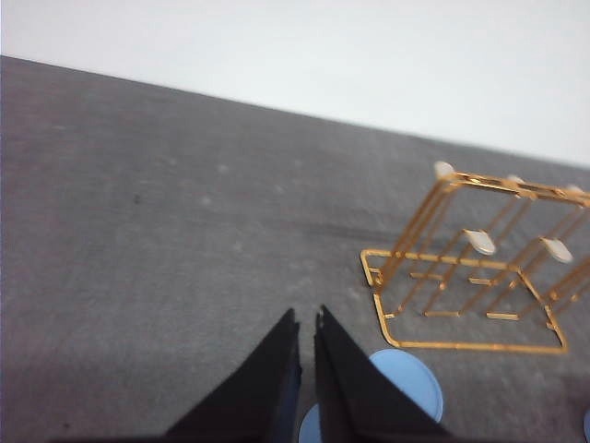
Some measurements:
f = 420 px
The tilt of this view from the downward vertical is 49 degrees.
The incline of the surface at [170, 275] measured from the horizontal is 0 degrees.
